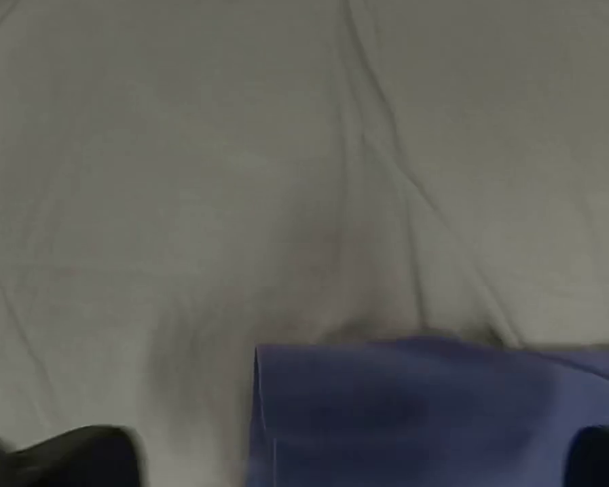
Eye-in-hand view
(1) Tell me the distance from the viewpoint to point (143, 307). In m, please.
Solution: Roughly 0.16 meters
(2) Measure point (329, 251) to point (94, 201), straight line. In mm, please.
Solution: Roughly 129 millimeters
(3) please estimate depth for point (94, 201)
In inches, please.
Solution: Roughly 7 inches
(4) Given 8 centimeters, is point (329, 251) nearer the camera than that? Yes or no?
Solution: No
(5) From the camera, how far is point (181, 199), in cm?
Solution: Roughly 19 centimeters
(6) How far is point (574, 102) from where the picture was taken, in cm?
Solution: Roughly 22 centimeters
